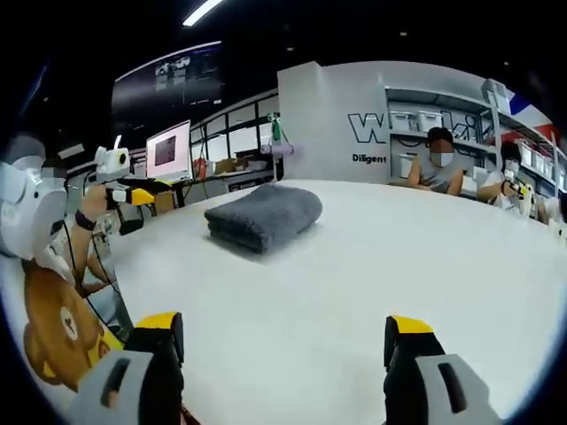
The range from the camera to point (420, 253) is 26.0 cm.
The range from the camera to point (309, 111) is 240.0 cm.
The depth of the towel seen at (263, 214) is 32.8 cm.
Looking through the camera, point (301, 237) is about 36.8 cm away.
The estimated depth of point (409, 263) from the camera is 24.1 cm.
